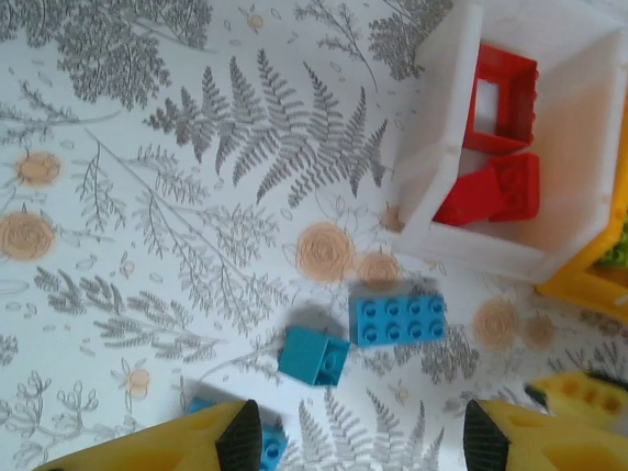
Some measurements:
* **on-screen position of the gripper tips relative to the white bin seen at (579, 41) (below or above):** below
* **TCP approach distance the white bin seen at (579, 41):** 25.9 cm
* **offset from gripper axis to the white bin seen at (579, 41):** right by 15.1 cm; up by 8.3 cm
